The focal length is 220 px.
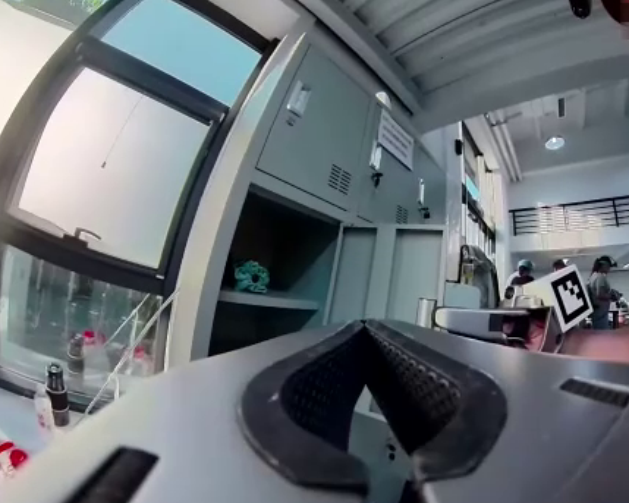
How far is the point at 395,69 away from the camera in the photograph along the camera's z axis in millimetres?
1249

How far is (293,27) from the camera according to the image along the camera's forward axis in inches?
34.87

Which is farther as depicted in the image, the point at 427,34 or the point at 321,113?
the point at 427,34

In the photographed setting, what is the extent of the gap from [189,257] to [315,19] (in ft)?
5.044

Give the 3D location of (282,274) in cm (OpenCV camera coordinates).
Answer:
(-11.0, 8.0, 76.8)

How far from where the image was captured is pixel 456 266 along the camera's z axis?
1.150m

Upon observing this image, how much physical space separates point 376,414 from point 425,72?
7.017 ft

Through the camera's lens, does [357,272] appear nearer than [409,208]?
Yes

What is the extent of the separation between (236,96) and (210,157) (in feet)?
1.406

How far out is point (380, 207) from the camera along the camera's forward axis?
0.644 m

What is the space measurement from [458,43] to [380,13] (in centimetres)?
61.2

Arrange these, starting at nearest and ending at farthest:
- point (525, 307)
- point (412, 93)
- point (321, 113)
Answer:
point (525, 307) → point (321, 113) → point (412, 93)

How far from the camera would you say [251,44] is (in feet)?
3.528

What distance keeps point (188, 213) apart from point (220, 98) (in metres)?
0.661

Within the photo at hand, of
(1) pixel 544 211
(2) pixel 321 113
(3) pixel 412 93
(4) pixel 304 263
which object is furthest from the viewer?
(1) pixel 544 211

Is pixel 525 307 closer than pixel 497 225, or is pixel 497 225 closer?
pixel 525 307

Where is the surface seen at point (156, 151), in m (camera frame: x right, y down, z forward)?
(-0.753, -0.427, 0.884)

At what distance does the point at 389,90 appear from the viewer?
1.409 meters

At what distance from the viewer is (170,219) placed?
95.8cm

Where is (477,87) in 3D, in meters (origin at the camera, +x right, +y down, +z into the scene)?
(1.201, -1.234, 1.099)

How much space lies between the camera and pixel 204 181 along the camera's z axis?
0.971m

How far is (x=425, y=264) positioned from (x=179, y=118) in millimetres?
1232

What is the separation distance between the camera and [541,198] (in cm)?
394.0
